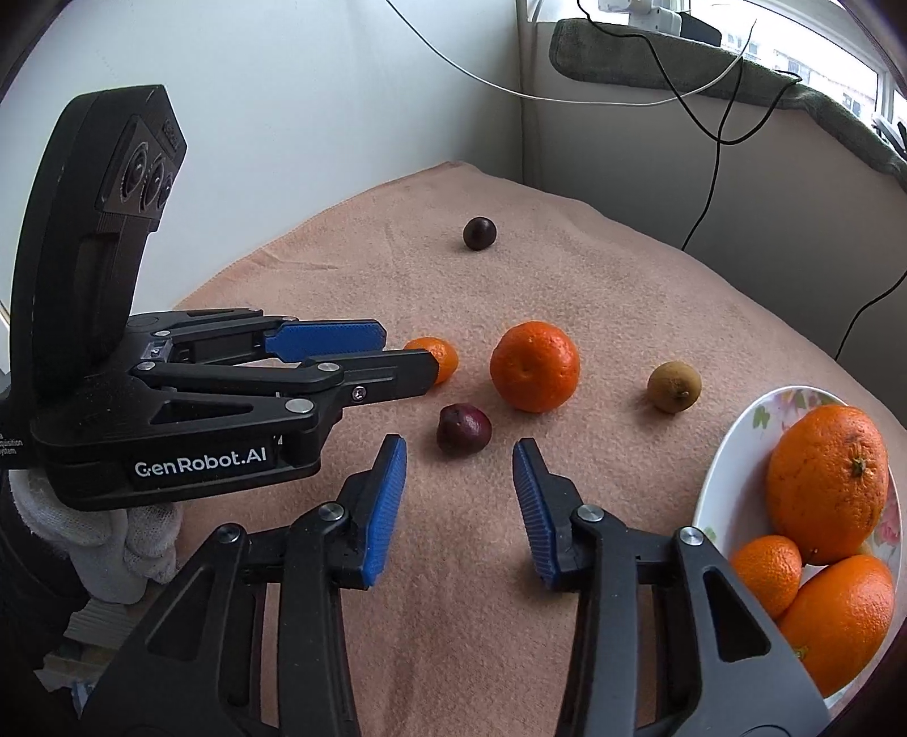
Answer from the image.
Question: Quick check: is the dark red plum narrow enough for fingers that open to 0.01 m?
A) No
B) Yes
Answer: A

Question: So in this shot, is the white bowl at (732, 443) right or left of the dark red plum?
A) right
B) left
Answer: A

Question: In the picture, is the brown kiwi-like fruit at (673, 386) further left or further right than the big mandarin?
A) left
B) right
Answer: B

